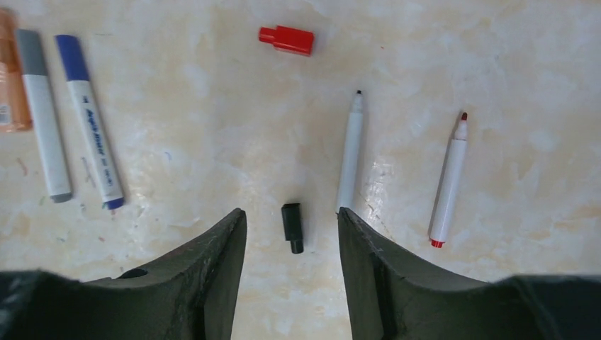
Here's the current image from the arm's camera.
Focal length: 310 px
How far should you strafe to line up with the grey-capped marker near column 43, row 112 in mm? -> left: 180 millimeters
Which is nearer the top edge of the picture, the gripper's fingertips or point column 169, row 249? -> the gripper's fingertips
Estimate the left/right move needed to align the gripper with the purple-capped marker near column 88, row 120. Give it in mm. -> left: 144 millimeters
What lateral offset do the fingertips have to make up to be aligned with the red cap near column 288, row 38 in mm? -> left: 4 millimeters
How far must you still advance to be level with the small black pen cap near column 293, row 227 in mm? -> 25 millimeters
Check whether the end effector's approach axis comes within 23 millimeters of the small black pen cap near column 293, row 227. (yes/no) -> no
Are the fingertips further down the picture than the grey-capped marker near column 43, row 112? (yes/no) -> yes
